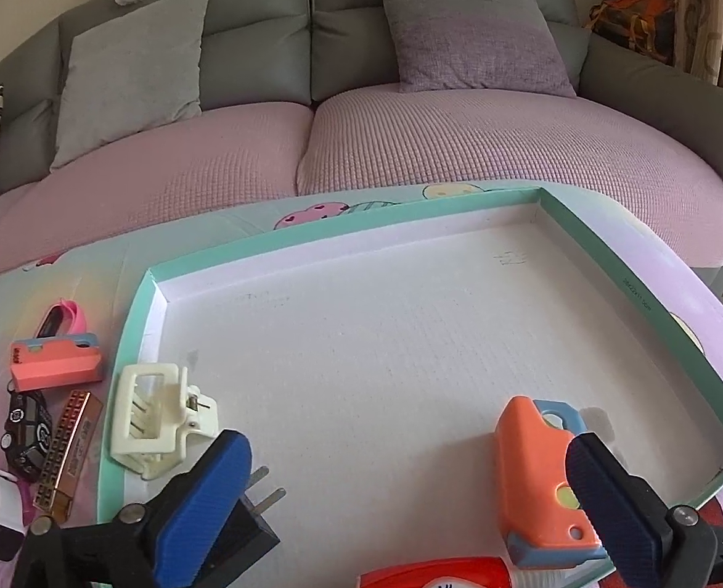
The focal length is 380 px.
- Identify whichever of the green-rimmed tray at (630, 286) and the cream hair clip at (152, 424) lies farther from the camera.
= green-rimmed tray
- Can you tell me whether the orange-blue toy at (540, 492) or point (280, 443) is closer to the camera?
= orange-blue toy at (540, 492)
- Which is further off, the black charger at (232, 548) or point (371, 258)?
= point (371, 258)
